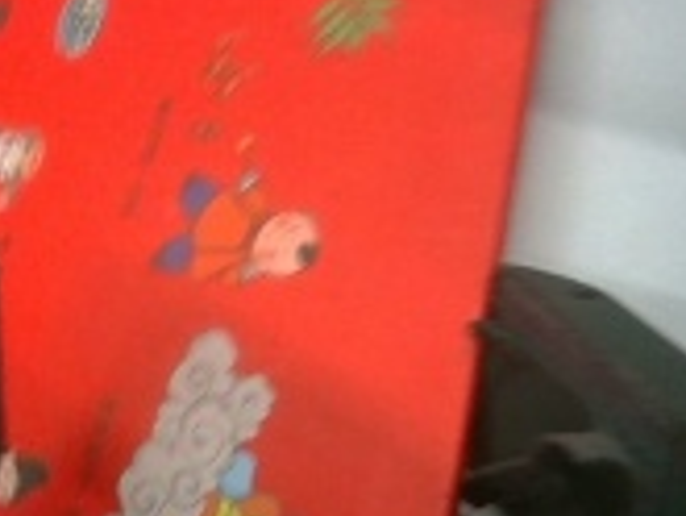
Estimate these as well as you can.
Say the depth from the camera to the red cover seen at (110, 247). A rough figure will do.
about 0.11 meters
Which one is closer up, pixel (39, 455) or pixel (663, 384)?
pixel (663, 384)
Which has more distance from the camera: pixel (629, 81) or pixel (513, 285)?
pixel (629, 81)
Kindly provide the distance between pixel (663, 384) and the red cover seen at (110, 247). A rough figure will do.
about 0.06 meters
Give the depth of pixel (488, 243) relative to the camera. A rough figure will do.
about 0.10 meters
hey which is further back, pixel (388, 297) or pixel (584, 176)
pixel (584, 176)
